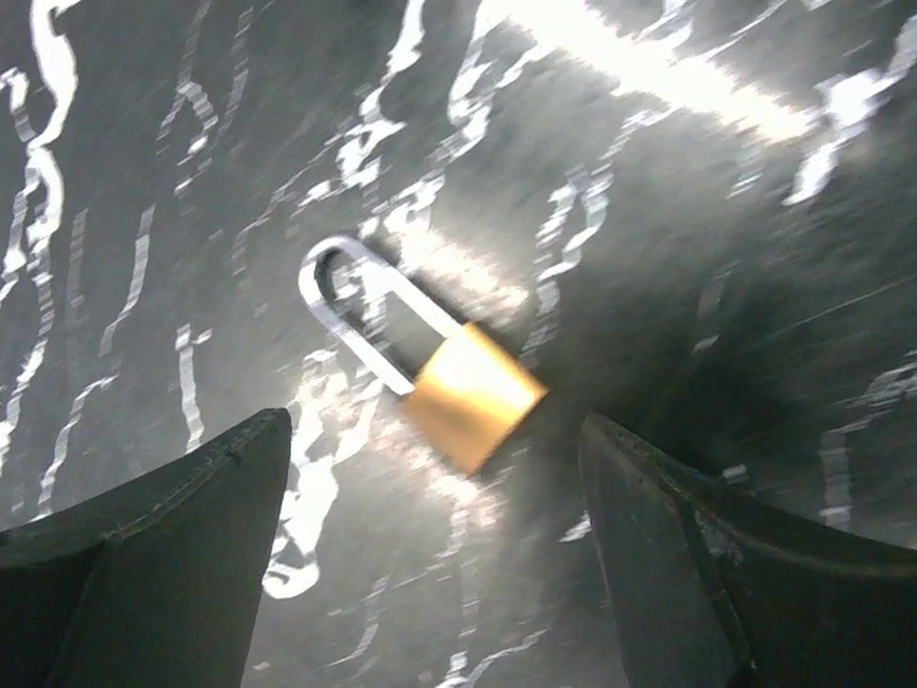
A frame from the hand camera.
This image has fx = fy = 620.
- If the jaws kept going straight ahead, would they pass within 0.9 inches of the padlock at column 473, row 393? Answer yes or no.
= yes
